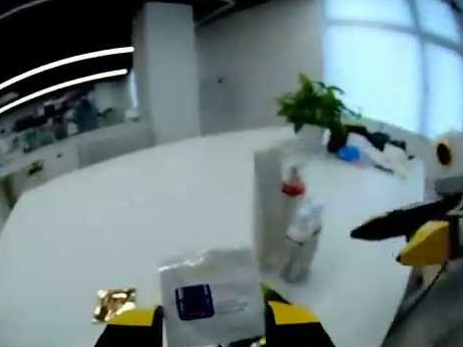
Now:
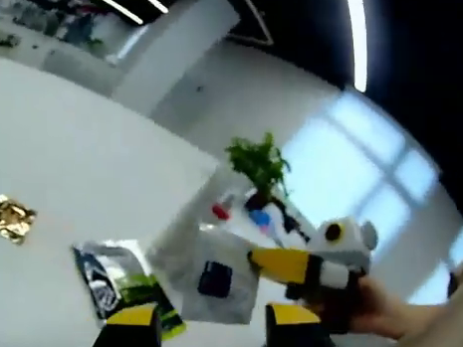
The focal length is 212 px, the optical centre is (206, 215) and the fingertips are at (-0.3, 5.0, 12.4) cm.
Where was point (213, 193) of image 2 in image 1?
[273, 175]
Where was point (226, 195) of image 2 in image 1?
[286, 169]
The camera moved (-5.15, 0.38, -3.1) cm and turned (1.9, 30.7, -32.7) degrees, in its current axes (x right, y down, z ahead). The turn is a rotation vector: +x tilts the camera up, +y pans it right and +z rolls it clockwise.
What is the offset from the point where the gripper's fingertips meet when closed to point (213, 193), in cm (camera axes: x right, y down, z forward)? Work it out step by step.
In image 1: (273, 175)
Lens distortion: small
With the camera's turn undone = (273, 175) rotated by (-1.9, -30.7, 32.7) degrees = (171, 193)
Shift in x = 171 − 213 = -42 px
Pixels from centre = 171 − 206 = -35 px
Depth = (focal length × move right − pixels from centre × move ahead) / shift = (212 × (-5.15) − (-35) × (-3.1)) / (-42) = (-1091.8 − 108.5) / (-42) = -1200.3 / (-42) = 28.6 cm
Right of the camera = (x − centre x) × depth / focal length = (213 − 206) × 28.6 / 212 = 0.9 cm
Down from the camera = (y − centre y) × depth / focal length = (193 − 215) × 28.6 / 212 = -3.0 cm
From the fingertips = (right, down, depth) − fingertips = (0.9, -3.0, 28.6) − (-0.3, 5.0, 12.4) = (1.2, -8.0, 16.2) cm
Between the fingers? no
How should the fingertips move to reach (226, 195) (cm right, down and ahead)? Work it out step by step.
In image 1: (286, 169)
Lens distortion: too large to triangulate
Estimated depth ≈ 31.7 cm
Right of the camera = (x − centre x) × depth / focal length = (226 − 206) × 31.7 / 212 = 3.0 cm
Down from the camera = (y − centre y) × depth / focal length = (195 − 215) × 31.7 / 212 = -3.0 cm
From the fingertips = (right, down, depth) − fingertips = (3.0, -3.0, 31.7) − (-0.3, 5.0, 12.4) = (3.3, -8.0, 19.3) cm
Between the fingers? no
